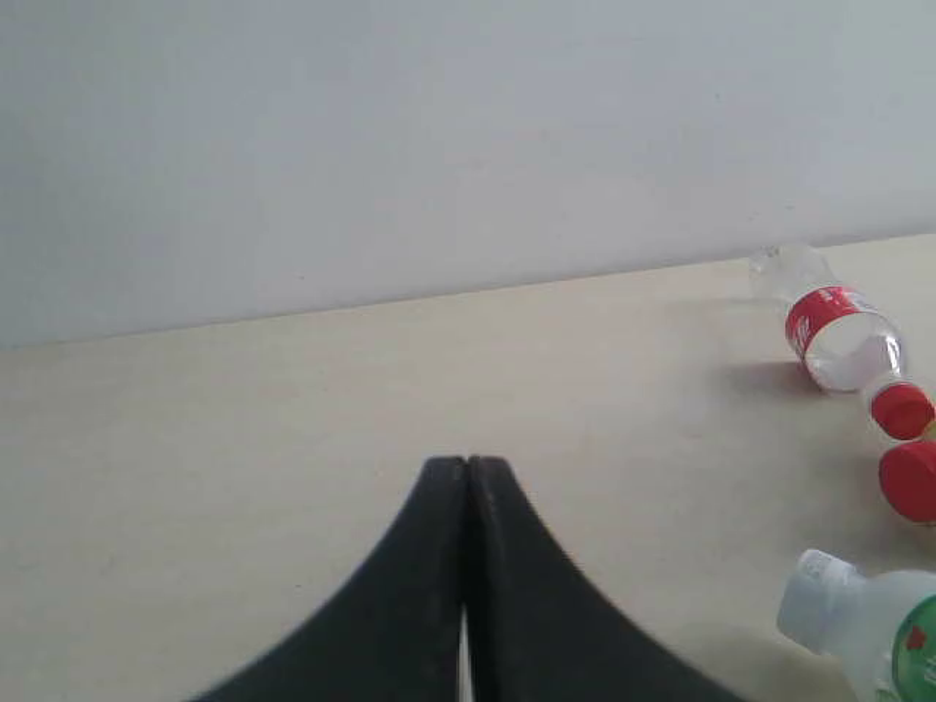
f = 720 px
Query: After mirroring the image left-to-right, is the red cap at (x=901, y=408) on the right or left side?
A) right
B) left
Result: B
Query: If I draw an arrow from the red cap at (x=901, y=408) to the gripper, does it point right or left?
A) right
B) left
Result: B
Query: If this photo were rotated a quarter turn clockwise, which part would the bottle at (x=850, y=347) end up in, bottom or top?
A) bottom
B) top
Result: A
